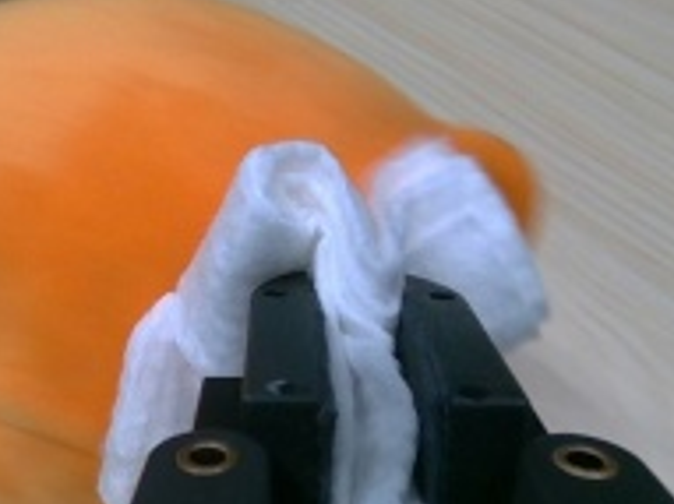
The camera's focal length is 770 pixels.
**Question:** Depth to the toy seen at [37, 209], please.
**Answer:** ~103 mm

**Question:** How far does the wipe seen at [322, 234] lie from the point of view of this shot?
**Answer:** ~101 mm

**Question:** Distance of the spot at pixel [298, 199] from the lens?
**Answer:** ~104 mm

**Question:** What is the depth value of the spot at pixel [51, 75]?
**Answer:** ~111 mm

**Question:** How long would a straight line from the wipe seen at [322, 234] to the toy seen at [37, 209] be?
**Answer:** ~40 mm

